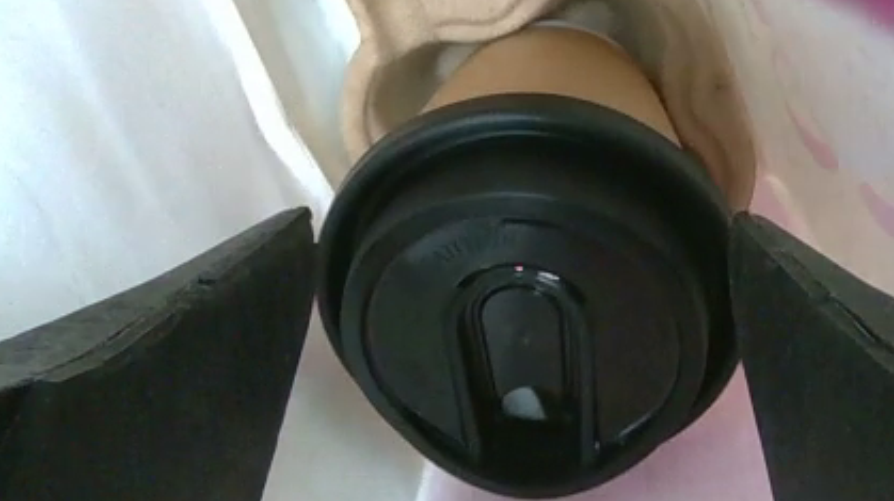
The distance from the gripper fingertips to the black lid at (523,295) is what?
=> 1.7 cm from the fingertips.
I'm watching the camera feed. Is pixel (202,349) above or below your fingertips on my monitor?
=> Pixel (202,349) appears below the fingertips in the frame.
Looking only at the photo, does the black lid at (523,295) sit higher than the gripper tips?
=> No.
